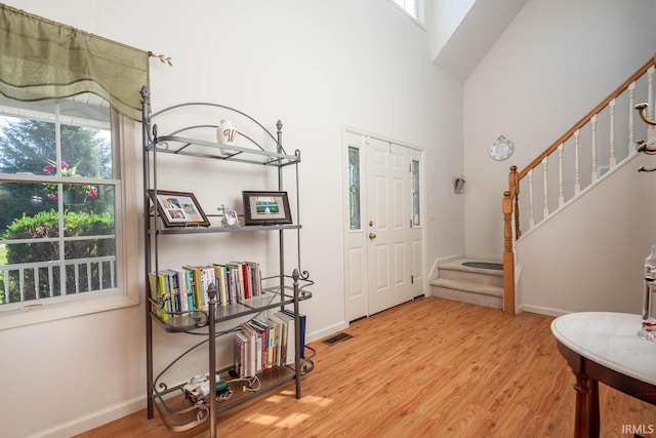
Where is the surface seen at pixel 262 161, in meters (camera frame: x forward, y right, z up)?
(2.55, -0.55, 0.48)

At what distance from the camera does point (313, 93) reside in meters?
2.97

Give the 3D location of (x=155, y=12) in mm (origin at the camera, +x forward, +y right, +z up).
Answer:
(1986, -1128, 1346)

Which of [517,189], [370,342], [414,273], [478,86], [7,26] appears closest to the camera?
[7,26]

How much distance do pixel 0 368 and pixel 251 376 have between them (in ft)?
4.26

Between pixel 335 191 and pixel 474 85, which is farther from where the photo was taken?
pixel 474 85

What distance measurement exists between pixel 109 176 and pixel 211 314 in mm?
1108

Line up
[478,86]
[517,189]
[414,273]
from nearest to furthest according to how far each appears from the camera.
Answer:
1. [517,189]
2. [414,273]
3. [478,86]

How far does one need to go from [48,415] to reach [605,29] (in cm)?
683

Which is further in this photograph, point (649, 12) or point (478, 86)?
point (478, 86)

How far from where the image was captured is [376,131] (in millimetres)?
3705

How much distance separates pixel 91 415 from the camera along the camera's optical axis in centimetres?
177

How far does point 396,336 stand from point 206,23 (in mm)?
3144

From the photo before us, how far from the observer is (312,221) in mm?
2949

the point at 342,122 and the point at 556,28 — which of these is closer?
the point at 342,122

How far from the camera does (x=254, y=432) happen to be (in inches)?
67.9

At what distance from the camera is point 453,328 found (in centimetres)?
319

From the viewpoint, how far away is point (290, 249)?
9.04 feet

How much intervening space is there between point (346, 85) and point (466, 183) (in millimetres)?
3084

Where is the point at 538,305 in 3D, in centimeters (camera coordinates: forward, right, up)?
(362, 251, -103)

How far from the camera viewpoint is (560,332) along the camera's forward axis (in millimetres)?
1193

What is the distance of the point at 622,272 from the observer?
10.3 feet

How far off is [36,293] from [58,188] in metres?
0.60
